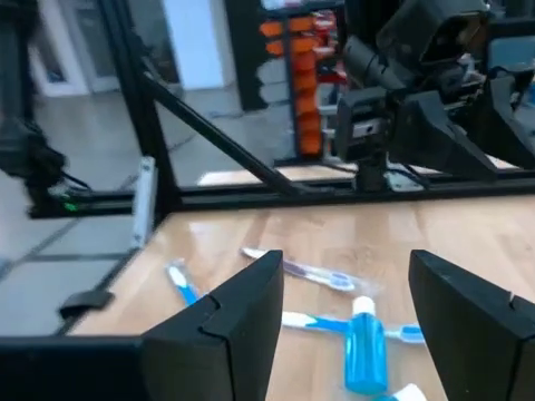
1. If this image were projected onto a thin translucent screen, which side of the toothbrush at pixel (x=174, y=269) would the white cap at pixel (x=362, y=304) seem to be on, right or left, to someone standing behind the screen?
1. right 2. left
2
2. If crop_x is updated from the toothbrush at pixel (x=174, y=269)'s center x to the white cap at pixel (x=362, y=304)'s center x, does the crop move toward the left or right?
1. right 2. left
1
